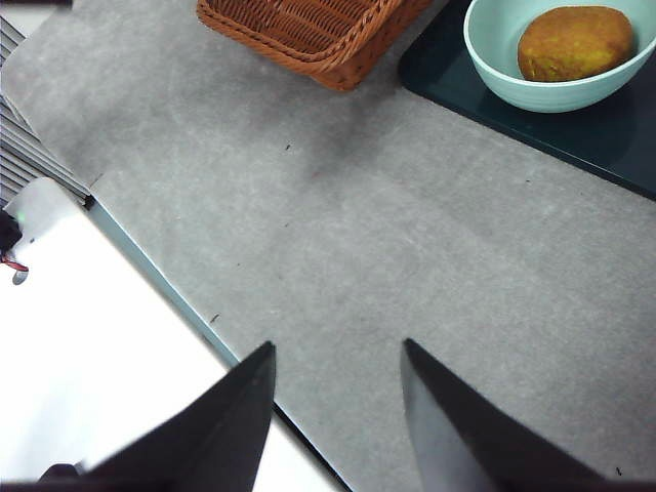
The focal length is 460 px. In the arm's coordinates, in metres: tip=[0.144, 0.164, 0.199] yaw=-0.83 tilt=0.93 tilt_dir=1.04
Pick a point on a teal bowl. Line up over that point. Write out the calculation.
Teal bowl: pixel (495, 23)
Spot straight below the gripper: (448, 433)
Error right in the picture ≈ 0.071 m
Error up in the picture ≈ 0.269 m
Picture right, in the arm's axes = (cos(yaw), sin(yaw)) = (cos(-0.83), sin(-0.83)) = (0.675, -0.738)
Picture up, in the arm's axes = (-sin(yaw), cos(yaw)) = (0.738, 0.675)
Move = error right * picture right + error up * picture up = 0.071 * (0.675, -0.738) + 0.269 * (0.738, 0.675) = (0.246, 0.129) m
Target = tip + move = (0.144, 0.164) + (0.246, 0.129) = (0.390, 0.293) m
Distance to move = sqrt(0.246^2 + 0.129^2) = 0.278 m
Lined up before moving (within 0.02 m)? 0.278 >= 0.02, so no
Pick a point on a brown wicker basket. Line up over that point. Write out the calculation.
Brown wicker basket: pixel (344, 55)
Spot straight below the gripper: (448, 433)
Error right in the picture ≈ -0.037 m
Error up in the picture ≈ 0.255 m
Picture right, in the arm's axes = (cos(yaw), sin(yaw)) = (cos(-0.83), sin(-0.83)) = (0.675, -0.738)
Picture up, in the arm's axes = (-sin(yaw), cos(yaw)) = (0.738, 0.675)
Move = error right * picture right + error up * picture up = -0.037 * (0.675, -0.738) + 0.255 * (0.738, 0.675) = (0.163, 0.199) m
Target = tip + move = (0.144, 0.164) + (0.163, 0.199) = (0.307, 0.363) m
Distance to move = sqrt(0.163^2 + 0.199^2) = 0.257 m
Lined up before moving (within 0.02 m)? 0.257 >= 0.02, so no
